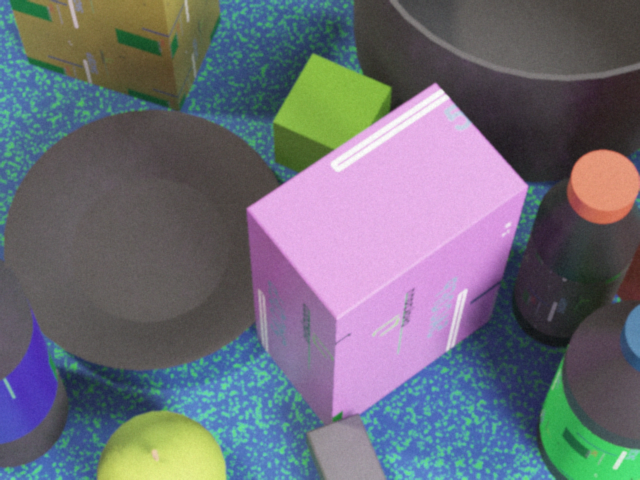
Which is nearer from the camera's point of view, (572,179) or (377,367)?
(572,179)

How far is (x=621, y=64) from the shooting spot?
892 mm

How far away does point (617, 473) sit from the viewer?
74.8cm

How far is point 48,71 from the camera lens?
89.3cm

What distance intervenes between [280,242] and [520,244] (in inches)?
8.44

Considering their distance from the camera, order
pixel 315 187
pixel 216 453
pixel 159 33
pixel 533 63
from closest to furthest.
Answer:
1. pixel 315 187
2. pixel 216 453
3. pixel 159 33
4. pixel 533 63

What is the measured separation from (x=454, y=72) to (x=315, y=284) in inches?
6.56

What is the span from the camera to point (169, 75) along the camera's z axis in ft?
2.78

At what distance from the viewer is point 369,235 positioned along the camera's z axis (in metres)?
0.68

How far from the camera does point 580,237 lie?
72.3 cm

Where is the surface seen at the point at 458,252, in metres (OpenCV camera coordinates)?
(0.061, 0.005, 0.699)

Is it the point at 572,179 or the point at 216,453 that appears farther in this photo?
the point at 216,453

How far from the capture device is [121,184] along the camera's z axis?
0.86 metres

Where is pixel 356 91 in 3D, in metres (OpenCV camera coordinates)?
(0.019, -0.078, 0.835)

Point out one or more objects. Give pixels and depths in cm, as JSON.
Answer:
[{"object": "plate", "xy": [139, 238], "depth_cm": 84.6}, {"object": "bottle", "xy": [578, 248], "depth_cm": 72.7}]

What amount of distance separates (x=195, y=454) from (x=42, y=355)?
0.280 ft

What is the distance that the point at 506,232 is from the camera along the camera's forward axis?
2.373 ft

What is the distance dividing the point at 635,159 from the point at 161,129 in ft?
0.85
